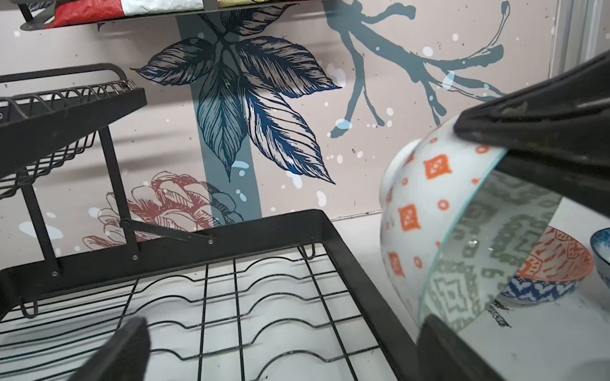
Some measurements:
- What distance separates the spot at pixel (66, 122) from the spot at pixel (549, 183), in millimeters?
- My estimate is 218 millimeters.
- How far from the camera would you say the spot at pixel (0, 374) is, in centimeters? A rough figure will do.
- 29 centimeters from the camera.
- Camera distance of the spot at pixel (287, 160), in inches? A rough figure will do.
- Its depth is about 21 inches.
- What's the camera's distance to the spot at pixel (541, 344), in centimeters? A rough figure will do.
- 32 centimeters, roughly.
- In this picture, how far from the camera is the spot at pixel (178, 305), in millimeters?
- The depth is 350 millimeters.
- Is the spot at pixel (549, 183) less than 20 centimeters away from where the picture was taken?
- Yes.
